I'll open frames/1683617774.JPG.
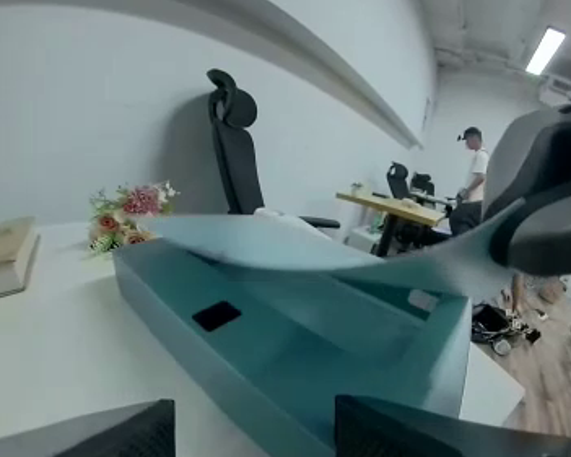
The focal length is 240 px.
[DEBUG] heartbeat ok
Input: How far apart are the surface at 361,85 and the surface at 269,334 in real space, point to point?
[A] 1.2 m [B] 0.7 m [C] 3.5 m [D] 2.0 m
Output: [D]
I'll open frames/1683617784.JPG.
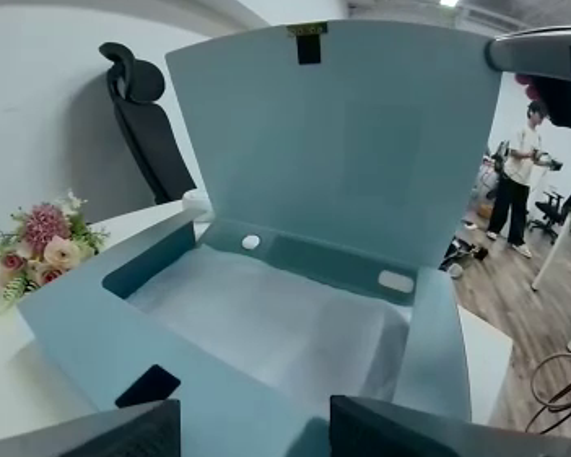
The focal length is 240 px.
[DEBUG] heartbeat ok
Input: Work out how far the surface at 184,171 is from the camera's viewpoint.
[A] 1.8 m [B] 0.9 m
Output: [B]
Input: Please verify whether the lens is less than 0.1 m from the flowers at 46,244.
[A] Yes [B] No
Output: [B]
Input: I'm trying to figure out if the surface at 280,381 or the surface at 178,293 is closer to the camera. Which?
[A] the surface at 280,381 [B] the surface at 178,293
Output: [A]
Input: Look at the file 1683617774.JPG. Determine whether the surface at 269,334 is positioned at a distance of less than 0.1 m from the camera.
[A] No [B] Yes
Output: [A]
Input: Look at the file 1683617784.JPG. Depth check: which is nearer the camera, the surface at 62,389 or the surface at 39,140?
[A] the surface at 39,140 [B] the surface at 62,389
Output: [B]
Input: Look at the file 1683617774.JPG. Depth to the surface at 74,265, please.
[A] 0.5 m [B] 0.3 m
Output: [B]
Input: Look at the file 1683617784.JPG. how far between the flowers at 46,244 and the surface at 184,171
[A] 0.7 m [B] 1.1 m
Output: [A]
